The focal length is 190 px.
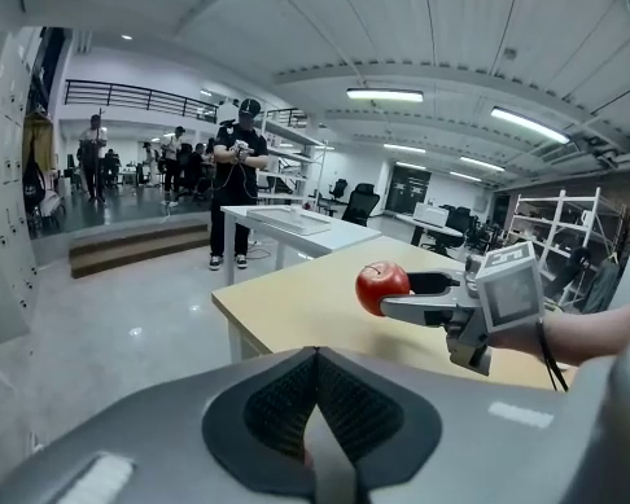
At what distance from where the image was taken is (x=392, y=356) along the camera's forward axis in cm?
27.4

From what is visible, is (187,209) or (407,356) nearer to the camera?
(407,356)

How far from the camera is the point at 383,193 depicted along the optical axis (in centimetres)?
530.3

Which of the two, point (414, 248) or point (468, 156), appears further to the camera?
point (468, 156)

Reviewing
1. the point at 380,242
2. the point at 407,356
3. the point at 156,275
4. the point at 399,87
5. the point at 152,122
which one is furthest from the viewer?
the point at 152,122

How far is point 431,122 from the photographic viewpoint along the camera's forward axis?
3303 mm

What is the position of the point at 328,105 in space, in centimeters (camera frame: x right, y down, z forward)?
(32.3, -339.2, 389.9)

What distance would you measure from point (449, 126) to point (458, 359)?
15.606 feet

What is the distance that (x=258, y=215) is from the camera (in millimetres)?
902

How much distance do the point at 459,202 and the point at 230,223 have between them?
596.5 centimetres

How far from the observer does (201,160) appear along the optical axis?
3.40 metres

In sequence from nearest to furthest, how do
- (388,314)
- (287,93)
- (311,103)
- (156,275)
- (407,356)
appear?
(388,314) < (407,356) < (156,275) < (287,93) < (311,103)

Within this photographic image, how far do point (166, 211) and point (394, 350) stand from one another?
3.37 meters

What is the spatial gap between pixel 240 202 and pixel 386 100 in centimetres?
348.4

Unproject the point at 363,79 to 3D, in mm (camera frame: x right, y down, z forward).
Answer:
(705, -2479, 2227)

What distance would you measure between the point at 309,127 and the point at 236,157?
3611 mm

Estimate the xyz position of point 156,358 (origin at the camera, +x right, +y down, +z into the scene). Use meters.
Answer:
(-0.913, 0.614, 0.853)

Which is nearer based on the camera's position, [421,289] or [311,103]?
[421,289]

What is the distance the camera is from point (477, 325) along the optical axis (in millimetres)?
166

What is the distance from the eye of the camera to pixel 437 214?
2.37 m

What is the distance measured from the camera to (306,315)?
34.1 centimetres

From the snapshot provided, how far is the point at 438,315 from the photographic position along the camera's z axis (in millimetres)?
193

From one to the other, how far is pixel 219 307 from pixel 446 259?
1.01 metres
